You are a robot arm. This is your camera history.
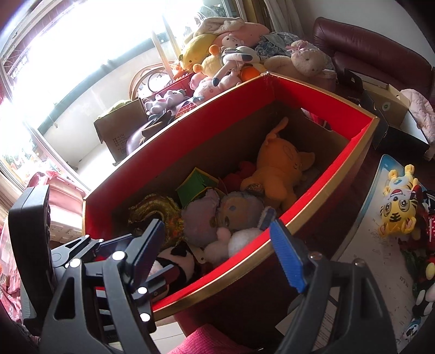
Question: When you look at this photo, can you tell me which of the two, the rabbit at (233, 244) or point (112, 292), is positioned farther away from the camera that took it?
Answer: the rabbit at (233, 244)

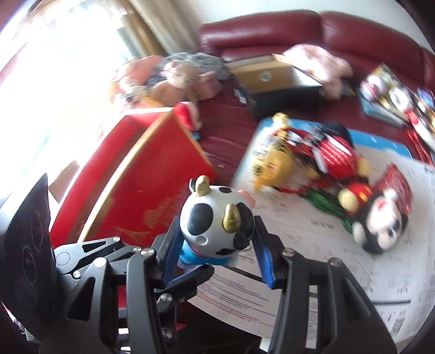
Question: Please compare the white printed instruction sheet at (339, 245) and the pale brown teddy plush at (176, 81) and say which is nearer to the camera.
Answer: the white printed instruction sheet

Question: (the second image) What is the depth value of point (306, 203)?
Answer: 13.1 inches

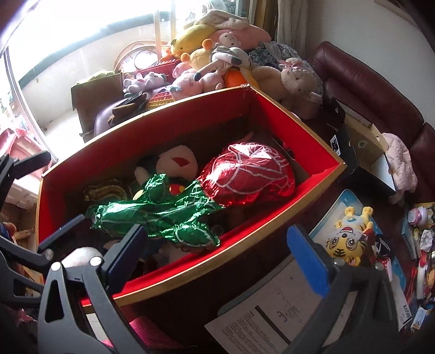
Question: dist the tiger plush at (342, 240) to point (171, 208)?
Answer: 14.5 inches

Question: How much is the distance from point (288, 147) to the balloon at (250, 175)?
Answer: 6.2 inches

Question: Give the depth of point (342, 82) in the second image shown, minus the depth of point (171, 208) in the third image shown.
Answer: 14.2 inches

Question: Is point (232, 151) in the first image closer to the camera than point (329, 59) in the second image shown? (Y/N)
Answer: Y

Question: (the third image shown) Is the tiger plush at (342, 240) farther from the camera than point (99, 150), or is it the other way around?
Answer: the tiger plush at (342, 240)

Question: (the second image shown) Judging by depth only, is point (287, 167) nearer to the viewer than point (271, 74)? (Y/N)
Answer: Y

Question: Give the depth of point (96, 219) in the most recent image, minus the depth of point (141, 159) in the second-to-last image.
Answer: -4.1 inches

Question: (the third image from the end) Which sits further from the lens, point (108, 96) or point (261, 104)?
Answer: point (108, 96)

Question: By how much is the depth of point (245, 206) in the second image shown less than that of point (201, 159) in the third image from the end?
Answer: 9.9 inches

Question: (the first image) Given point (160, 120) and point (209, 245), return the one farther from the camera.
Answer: point (160, 120)

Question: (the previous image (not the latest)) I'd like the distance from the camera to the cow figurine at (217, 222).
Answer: 3.5 inches

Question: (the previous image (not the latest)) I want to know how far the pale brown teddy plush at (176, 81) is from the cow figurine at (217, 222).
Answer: 31.8 inches

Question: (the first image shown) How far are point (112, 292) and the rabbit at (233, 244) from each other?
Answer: 8.3 inches

